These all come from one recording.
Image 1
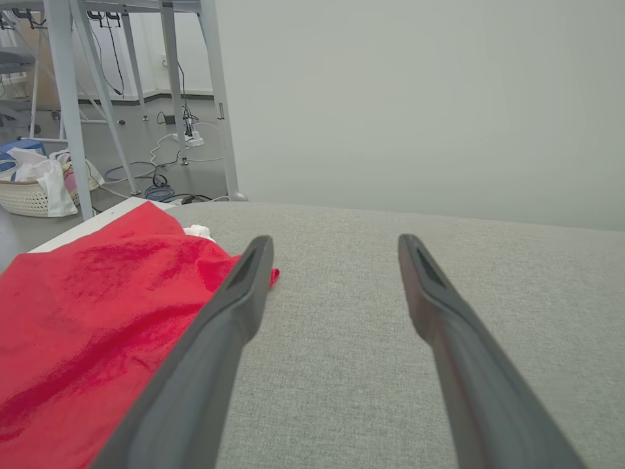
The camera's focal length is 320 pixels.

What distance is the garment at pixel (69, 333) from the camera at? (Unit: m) 0.226 meters
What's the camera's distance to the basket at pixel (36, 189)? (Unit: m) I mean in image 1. 1.090 meters
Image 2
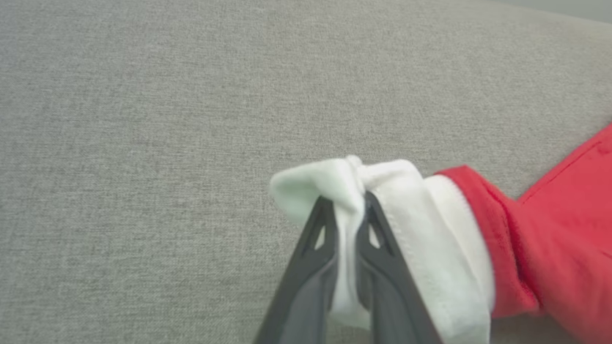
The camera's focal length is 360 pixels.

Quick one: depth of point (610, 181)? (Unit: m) 0.223 meters
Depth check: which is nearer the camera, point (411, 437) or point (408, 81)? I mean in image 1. point (411, 437)
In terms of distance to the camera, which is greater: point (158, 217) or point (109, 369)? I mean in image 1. point (158, 217)
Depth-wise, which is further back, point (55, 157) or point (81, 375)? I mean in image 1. point (55, 157)
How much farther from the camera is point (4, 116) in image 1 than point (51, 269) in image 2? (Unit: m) 1.918 meters
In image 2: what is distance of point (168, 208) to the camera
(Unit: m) 0.173 meters
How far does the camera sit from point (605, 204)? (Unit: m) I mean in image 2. 0.210 meters
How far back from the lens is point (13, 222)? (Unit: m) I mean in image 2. 0.160 meters
